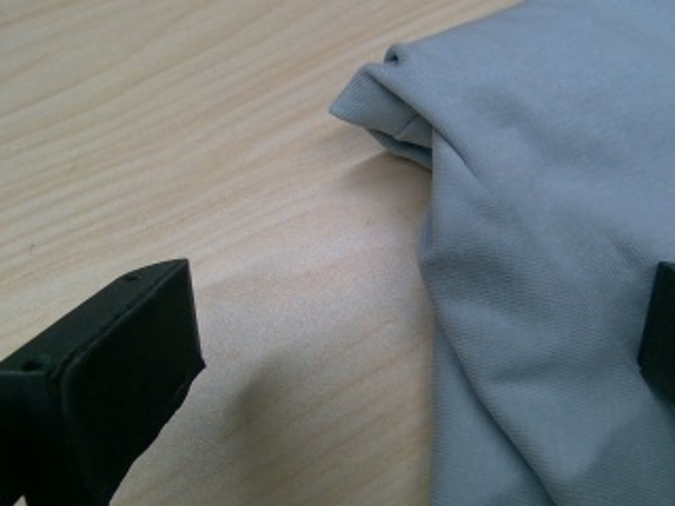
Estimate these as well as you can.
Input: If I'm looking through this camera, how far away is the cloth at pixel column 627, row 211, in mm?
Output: I'd estimate 93 mm.
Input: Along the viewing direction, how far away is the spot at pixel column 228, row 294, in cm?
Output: Around 12.0 cm.
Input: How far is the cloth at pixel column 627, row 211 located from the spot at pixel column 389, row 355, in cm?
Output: I'd say 6.1 cm.
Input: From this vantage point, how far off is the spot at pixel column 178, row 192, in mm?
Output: Looks like 137 mm.
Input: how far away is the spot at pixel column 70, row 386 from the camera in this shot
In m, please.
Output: Maybe 0.060 m.
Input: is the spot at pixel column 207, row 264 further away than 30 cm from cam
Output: No.
